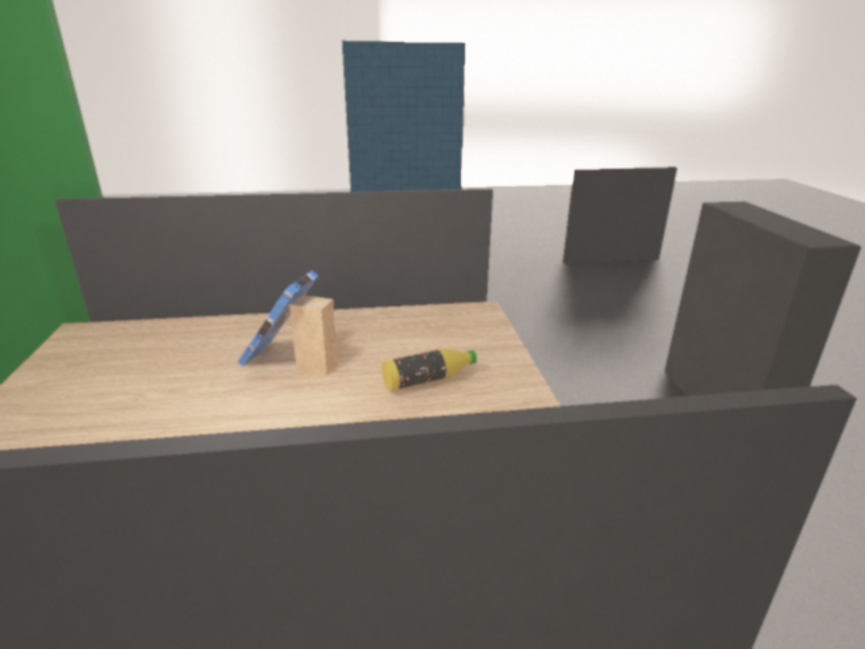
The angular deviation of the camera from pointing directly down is 64°.
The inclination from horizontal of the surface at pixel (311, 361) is 90°.
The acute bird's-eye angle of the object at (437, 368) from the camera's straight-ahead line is 66°.
